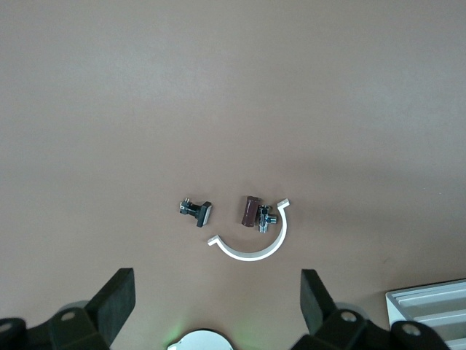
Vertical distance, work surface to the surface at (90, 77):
0.000 m.
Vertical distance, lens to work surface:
0.590 m.
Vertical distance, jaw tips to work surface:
0.443 m.
